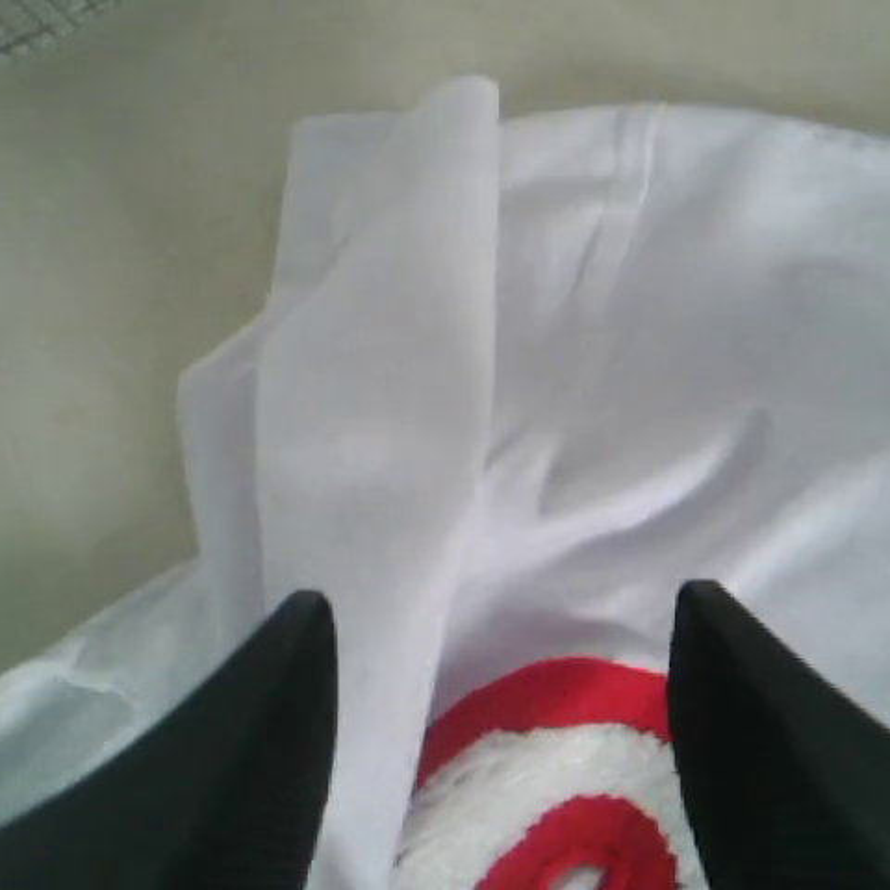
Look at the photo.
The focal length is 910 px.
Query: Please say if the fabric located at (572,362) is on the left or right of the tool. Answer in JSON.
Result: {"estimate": "right"}
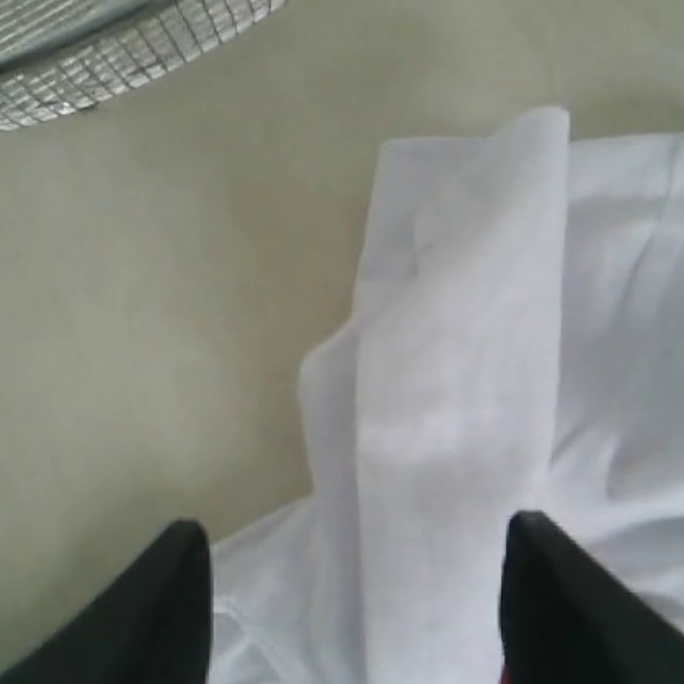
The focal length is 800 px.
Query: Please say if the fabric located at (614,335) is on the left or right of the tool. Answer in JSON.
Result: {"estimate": "right"}
